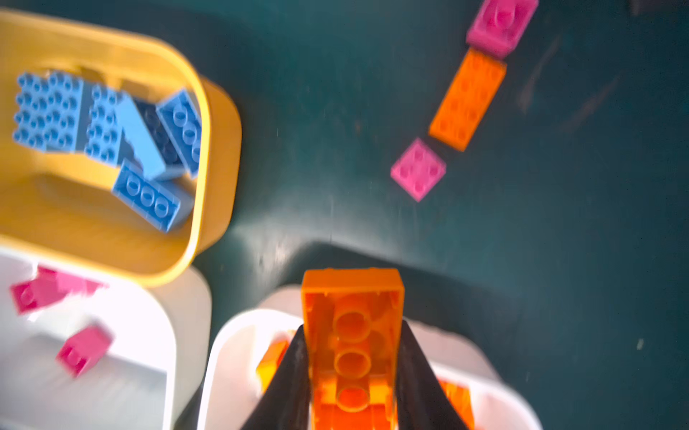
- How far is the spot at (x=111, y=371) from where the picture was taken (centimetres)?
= 26.2
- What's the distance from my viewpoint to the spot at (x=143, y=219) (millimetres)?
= 246
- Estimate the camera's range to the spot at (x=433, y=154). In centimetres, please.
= 20.7
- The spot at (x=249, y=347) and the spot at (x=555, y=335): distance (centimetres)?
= 27.5
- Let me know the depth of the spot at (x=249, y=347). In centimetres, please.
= 22.2
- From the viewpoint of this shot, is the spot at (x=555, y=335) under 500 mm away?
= Yes.
